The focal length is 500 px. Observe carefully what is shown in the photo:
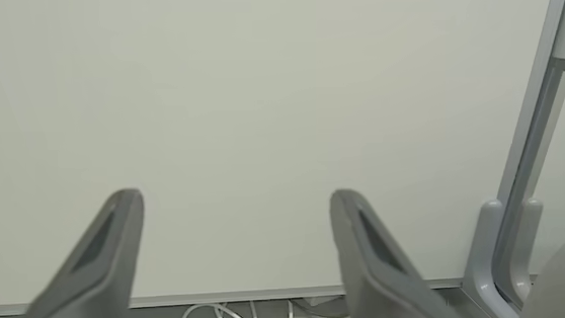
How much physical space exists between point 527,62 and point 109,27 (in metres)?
0.628

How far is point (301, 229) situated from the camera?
82.0cm

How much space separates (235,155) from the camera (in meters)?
0.746

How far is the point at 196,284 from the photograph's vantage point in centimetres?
81.7

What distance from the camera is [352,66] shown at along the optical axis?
28.94 inches

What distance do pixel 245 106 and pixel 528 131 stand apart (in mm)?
482

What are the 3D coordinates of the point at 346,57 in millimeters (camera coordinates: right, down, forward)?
(93, -148, 727)

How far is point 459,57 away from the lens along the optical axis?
30.18 inches

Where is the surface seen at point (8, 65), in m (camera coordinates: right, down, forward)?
(-0.360, -0.124, 0.629)

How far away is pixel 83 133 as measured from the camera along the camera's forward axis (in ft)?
2.240

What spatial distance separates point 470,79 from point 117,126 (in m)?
0.538

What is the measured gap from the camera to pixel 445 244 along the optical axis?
0.899 m

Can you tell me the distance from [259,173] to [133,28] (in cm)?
28.1

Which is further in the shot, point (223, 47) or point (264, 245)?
point (264, 245)

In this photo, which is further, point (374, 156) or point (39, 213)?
point (374, 156)

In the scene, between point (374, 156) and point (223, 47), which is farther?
point (374, 156)

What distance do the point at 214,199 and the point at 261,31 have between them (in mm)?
263

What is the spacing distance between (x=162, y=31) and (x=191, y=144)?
0.544 feet

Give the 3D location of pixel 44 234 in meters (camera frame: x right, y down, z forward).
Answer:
(-0.361, 0.115, 0.726)

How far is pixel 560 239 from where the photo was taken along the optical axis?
95.2 cm

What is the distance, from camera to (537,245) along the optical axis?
95.0 cm
